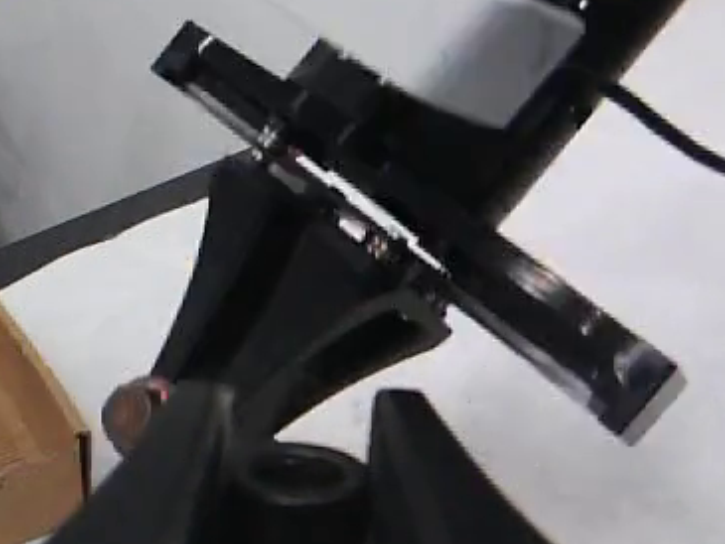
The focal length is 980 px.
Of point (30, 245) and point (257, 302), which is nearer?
point (257, 302)

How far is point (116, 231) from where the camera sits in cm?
68.3

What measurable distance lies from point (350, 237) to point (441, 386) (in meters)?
0.287

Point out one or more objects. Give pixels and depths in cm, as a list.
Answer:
- black sleeve (294, 483): 10.9 cm

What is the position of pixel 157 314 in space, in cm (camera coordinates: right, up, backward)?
(-12.0, -2.5, -56.9)

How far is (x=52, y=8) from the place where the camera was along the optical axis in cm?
123.0

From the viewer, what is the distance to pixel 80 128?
1291 millimetres

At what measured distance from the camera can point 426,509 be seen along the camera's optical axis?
0.294ft

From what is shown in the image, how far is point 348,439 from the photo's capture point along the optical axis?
18.19 inches

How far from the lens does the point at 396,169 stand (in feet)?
0.750

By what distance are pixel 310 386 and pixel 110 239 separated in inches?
17.92

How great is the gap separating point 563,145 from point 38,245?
19.69 inches

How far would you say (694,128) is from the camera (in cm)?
79.9

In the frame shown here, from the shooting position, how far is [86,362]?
1.715 ft

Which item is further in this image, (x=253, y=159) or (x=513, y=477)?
(x=513, y=477)

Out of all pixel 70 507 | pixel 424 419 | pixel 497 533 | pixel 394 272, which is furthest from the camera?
pixel 70 507

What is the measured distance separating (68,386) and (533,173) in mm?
338

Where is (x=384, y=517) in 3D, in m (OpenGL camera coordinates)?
(0.002, -0.025, -0.103)
